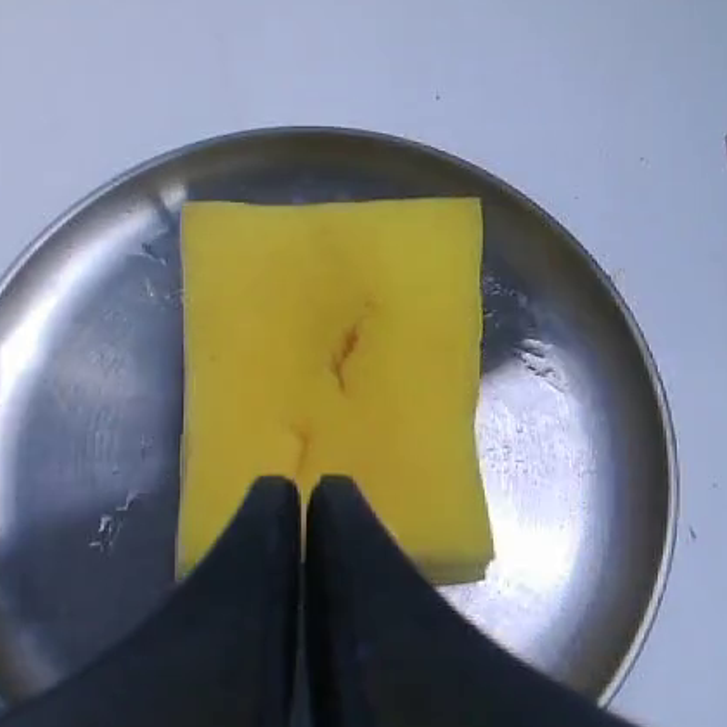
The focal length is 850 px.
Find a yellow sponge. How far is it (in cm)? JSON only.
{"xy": [331, 381], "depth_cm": 25.9}
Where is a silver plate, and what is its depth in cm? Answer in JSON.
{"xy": [35, 450], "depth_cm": 32.0}
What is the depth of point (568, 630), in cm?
28.4
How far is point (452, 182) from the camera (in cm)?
33.6
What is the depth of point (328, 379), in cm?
25.9
